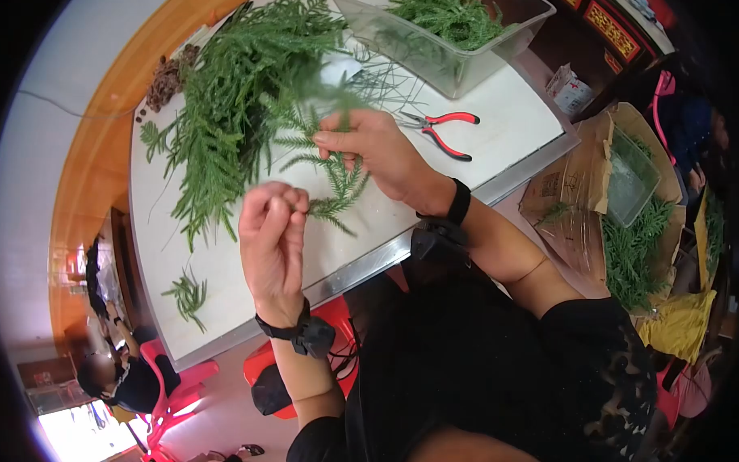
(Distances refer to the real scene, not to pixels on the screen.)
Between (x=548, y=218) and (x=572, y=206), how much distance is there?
15.4 centimetres

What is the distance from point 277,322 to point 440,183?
21.9 cm

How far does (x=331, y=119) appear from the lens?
0.750 feet

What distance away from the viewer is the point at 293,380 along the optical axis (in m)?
0.289

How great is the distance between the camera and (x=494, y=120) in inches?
13.28

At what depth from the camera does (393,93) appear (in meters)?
0.373

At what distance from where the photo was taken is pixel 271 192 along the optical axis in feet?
0.601

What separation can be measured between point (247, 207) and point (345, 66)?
0.322 meters

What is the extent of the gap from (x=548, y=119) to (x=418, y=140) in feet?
0.820

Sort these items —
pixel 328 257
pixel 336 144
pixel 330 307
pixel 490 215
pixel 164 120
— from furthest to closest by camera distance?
1. pixel 330 307
2. pixel 164 120
3. pixel 328 257
4. pixel 490 215
5. pixel 336 144

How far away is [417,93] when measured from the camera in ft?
1.205

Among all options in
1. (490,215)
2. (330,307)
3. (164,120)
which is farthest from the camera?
(330,307)

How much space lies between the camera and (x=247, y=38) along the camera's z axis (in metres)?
0.296

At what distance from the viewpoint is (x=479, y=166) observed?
33.5 cm

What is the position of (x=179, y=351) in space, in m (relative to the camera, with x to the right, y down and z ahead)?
(-0.451, 0.282, 0.405)

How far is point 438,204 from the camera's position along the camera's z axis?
0.237 metres

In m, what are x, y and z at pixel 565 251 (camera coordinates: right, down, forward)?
(0.735, 0.069, 0.712)

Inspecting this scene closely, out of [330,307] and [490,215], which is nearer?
[490,215]

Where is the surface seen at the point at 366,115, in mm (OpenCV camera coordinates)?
(-3, -114, 226)

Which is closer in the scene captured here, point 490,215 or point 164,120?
point 490,215

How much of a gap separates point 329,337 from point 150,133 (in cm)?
87.1

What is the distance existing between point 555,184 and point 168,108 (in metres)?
1.430
